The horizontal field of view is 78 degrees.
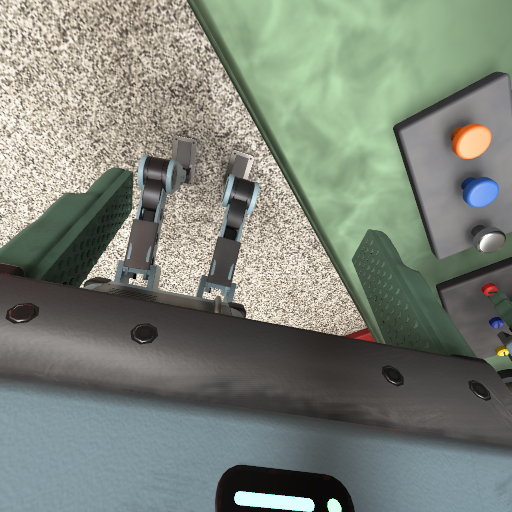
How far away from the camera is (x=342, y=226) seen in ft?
1.557

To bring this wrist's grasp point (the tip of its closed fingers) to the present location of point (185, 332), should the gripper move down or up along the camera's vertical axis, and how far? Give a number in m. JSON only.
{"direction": "down", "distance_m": 0.032}

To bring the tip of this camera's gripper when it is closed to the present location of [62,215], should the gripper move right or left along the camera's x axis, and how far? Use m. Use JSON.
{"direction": "left", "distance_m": 0.059}

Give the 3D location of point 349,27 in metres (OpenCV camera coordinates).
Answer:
(0.098, -0.241, 0.334)

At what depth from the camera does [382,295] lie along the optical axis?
0.423ft

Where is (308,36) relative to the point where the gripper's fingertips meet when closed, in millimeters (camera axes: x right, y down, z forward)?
(58, -217, 187)

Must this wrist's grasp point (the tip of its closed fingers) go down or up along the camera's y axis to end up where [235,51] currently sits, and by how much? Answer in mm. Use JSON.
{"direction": "up", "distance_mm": 206}

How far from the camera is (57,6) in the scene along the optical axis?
39.45 inches

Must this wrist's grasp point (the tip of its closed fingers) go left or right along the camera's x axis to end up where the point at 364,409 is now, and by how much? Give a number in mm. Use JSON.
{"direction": "right", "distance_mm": 21}

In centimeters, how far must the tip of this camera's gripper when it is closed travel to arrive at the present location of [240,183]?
73.8

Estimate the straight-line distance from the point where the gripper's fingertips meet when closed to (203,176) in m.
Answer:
1.237

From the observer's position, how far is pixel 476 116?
36.0 cm

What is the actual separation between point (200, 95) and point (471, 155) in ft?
3.361

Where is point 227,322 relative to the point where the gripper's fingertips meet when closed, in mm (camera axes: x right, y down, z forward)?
(-4, 31, -86)

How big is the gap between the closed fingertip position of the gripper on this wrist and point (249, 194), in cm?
73.0

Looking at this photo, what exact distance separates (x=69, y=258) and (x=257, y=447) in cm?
7.5

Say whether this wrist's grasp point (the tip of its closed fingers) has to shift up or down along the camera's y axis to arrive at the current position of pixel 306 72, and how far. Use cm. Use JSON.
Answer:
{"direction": "up", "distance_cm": 19.0}

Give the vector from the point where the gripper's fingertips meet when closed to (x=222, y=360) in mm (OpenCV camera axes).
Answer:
(-4, 37, -94)

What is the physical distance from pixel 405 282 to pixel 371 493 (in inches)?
3.55

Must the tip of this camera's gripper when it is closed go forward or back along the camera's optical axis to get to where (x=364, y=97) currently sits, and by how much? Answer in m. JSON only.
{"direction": "forward", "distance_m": 0.221}
